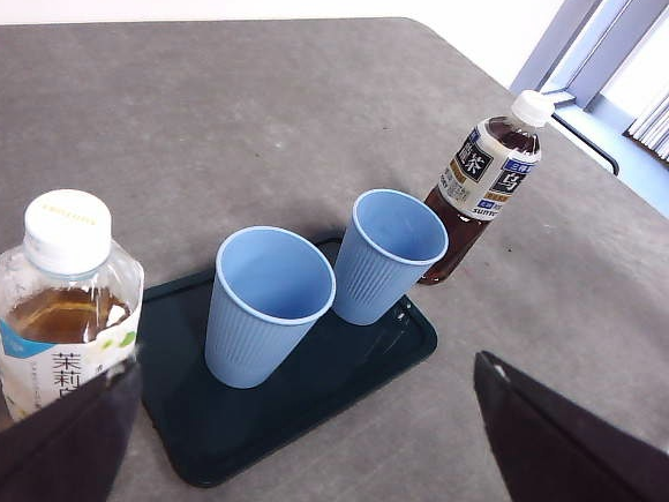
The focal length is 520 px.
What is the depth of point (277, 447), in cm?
38.0
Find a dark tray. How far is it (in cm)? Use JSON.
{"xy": [216, 428], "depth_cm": 37.8}
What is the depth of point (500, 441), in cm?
10.8
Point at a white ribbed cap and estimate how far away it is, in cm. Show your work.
Position in the image: (67, 220)
Endpoints: (67, 189), (67, 275)
Size in pixels = 275 - 189 = 86 px
Actual size: about 3.4 cm
Depth = focal length * actual size / size in pixels = 520 * 3.4 / 86 = 20.6 cm
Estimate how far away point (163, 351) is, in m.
0.41
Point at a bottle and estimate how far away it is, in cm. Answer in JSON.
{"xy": [62, 300], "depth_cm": 20.8}
